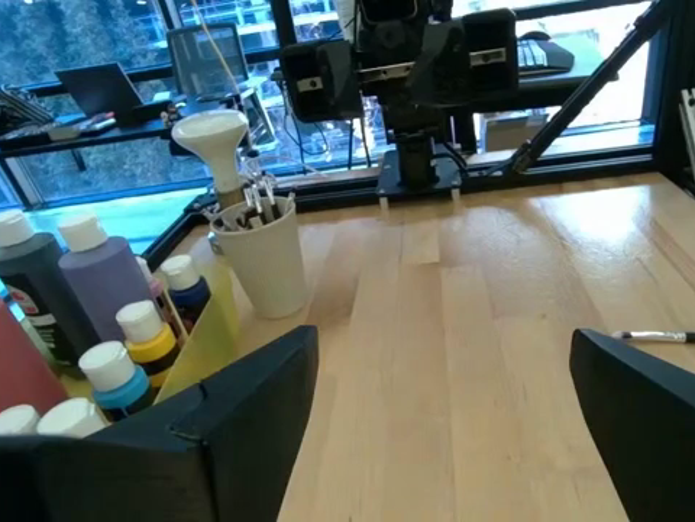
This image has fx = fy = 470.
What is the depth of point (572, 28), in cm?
312.9
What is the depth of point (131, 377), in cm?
31.5
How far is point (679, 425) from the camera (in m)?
0.07
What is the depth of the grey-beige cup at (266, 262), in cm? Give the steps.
Actual size ≈ 6.8 cm
Edge pixels: (236, 275), (300, 249)
Size in the image = sqrt((300 - 236)^2 + (275 - 249)^2) = 69 px
Distance from the camera = focal length * actual size / size in the image = 470 * 6.8 / 69 = 46.3 cm
